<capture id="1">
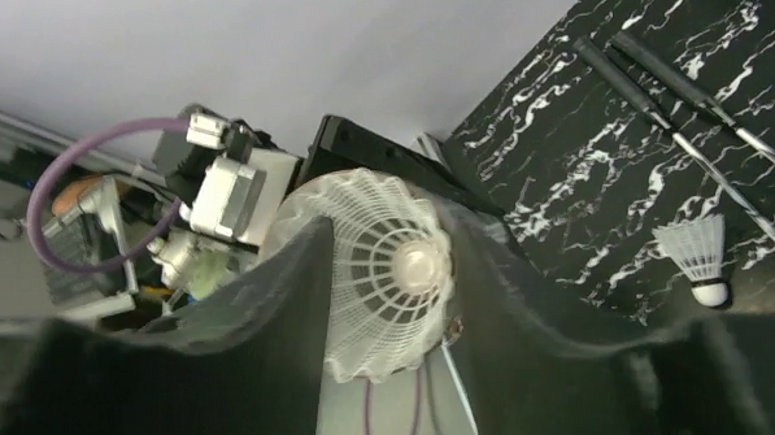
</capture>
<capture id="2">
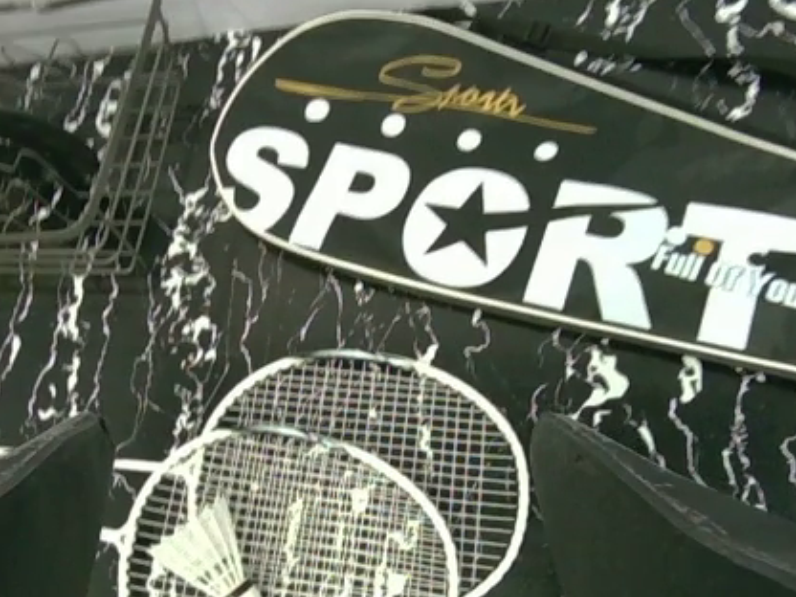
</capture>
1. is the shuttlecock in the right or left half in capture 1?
Right.
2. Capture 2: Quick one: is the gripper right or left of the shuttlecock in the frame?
Right.
